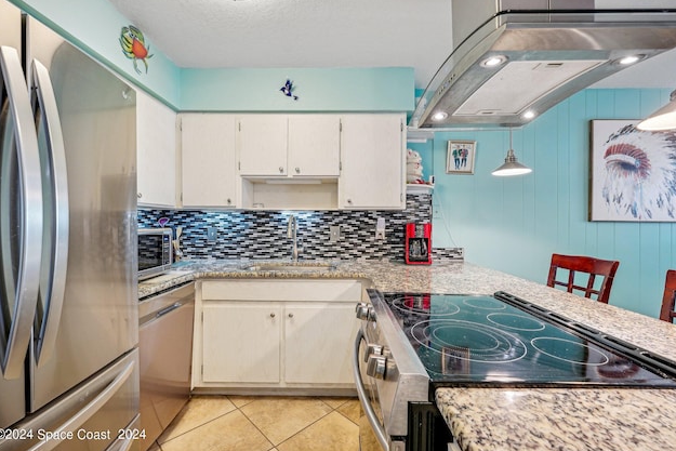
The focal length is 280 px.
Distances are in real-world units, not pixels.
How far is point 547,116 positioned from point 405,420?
2887 mm

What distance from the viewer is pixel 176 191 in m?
2.17

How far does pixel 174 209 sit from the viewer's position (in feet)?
7.24

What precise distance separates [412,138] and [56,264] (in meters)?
2.31

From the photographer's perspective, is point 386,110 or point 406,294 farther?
point 386,110

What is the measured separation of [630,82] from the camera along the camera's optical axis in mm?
2310

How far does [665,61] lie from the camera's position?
2.02 meters

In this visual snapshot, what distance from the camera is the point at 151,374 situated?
142cm

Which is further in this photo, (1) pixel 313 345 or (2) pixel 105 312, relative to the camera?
(1) pixel 313 345

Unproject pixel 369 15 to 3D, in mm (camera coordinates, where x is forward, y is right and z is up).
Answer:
(1604, 184, 1222)

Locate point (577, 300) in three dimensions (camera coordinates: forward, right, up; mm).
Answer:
(1214, 1055, -328)

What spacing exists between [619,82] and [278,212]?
309cm

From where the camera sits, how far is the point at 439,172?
250cm

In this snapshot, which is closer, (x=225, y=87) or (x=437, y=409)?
(x=437, y=409)

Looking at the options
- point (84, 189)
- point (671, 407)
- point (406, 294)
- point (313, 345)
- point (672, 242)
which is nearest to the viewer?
point (671, 407)

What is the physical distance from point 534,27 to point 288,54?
1.68 metres

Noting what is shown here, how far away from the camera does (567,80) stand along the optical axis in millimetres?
974

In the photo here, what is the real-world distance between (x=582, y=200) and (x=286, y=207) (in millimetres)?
2626

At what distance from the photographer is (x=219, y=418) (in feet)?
5.61

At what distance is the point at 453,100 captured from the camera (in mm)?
1089

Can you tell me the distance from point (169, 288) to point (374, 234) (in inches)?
61.2

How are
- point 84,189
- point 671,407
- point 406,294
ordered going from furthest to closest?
point 406,294, point 84,189, point 671,407

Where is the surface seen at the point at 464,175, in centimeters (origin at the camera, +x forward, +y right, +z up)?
(249, 115, 45)
